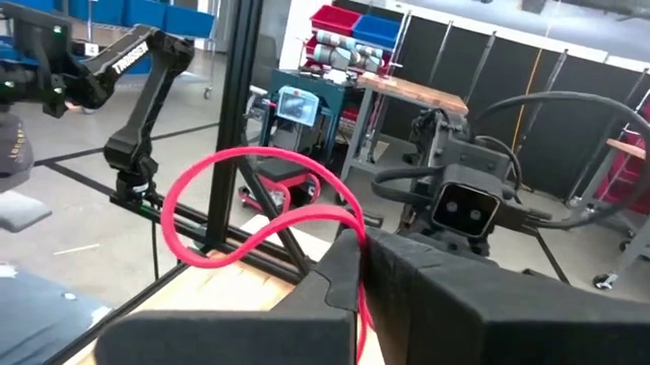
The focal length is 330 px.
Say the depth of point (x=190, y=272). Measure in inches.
24.1

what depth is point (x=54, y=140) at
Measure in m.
2.436

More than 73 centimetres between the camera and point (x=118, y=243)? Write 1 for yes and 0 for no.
1

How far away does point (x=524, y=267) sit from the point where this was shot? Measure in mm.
2570

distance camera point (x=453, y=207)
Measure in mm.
270

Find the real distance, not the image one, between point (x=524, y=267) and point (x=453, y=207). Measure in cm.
279.8

